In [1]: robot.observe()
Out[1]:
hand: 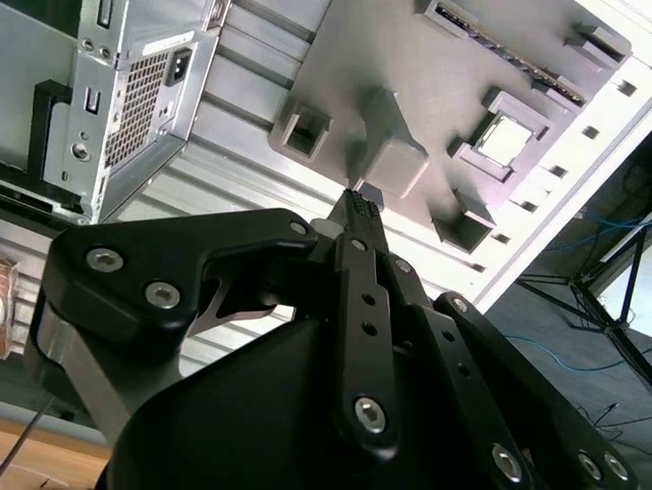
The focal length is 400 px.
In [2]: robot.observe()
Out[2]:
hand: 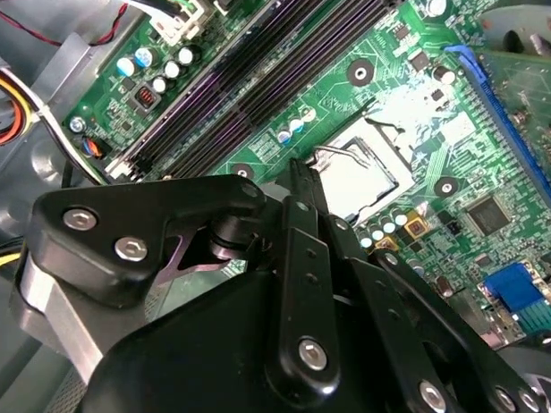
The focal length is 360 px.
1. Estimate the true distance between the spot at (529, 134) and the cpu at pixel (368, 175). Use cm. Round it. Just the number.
7
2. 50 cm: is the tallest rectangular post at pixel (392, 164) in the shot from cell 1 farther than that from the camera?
No.
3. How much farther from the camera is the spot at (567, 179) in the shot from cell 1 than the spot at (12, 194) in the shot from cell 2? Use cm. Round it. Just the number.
16
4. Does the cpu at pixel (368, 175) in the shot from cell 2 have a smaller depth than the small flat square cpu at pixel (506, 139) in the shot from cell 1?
Yes.
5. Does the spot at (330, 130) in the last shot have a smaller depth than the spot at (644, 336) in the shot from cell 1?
Yes.
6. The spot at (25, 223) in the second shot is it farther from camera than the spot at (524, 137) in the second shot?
Yes.
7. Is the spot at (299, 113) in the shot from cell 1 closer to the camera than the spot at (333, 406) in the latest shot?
No.
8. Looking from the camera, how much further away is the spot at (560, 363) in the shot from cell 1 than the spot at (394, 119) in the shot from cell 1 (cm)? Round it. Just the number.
144
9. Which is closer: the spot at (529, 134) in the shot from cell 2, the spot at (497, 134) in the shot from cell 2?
spot at (529, 134) in the shot from cell 2
